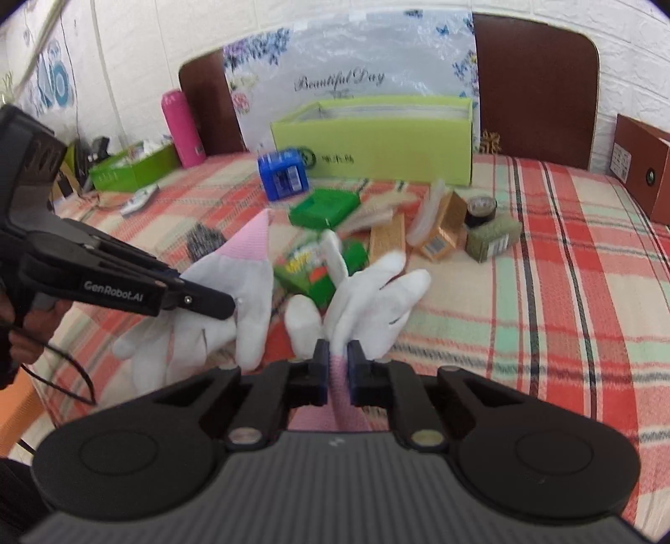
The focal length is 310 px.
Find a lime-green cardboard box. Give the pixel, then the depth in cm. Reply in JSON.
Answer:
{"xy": [377, 142], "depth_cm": 37.2}

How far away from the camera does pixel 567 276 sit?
0.759 ft

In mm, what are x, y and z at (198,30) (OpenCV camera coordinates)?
(-313, -549, 495)

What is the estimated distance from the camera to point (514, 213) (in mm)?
315

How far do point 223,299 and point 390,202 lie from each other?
21.2cm

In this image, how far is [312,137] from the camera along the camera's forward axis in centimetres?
40.2

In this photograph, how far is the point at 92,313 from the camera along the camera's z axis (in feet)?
0.948

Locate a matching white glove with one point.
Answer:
[372,293]

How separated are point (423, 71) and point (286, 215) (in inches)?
12.85

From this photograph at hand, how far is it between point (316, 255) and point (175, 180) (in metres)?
0.507

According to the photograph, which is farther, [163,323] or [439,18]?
[439,18]

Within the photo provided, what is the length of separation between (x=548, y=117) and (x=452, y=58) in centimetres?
18.2

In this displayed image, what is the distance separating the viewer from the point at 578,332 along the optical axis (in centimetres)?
18.8

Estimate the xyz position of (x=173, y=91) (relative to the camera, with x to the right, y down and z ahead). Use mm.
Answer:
(-369, -410, 550)

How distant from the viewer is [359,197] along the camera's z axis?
350mm

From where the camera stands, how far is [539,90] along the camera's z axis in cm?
34.9

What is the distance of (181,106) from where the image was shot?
0.568 meters

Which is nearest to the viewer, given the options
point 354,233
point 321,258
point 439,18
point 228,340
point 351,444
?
point 351,444

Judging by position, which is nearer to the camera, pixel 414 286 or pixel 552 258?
pixel 414 286
